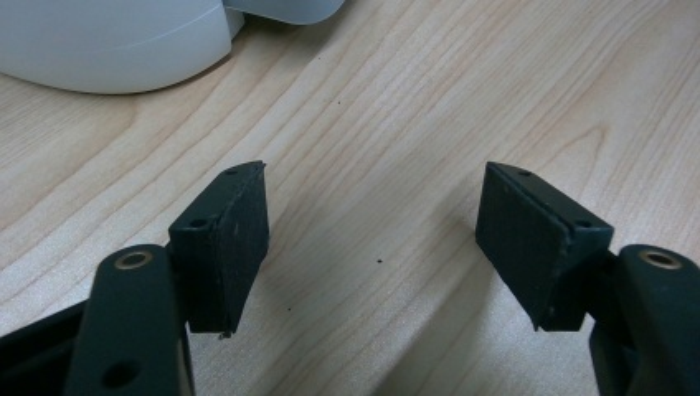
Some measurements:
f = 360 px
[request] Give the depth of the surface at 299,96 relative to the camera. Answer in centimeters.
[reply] 13 cm
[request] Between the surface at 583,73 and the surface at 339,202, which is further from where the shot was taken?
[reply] the surface at 583,73
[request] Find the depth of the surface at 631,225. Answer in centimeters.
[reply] 11 cm
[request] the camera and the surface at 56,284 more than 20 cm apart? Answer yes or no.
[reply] no
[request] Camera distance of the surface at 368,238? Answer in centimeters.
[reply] 10 cm
